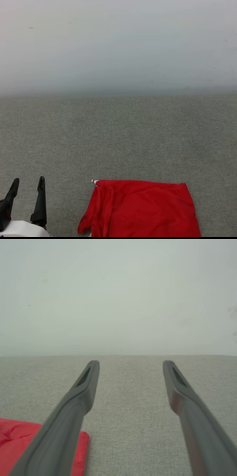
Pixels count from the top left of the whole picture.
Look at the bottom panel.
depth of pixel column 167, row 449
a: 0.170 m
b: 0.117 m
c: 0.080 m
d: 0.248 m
d
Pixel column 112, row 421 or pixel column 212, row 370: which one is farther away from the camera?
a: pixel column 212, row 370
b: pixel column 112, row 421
a
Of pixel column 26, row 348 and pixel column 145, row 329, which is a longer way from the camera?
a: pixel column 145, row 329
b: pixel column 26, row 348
b
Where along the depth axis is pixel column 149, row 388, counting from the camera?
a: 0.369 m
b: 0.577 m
a
